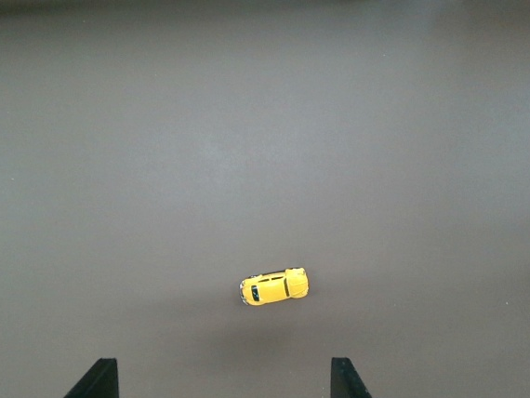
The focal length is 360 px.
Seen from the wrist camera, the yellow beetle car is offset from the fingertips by 0.058m right.
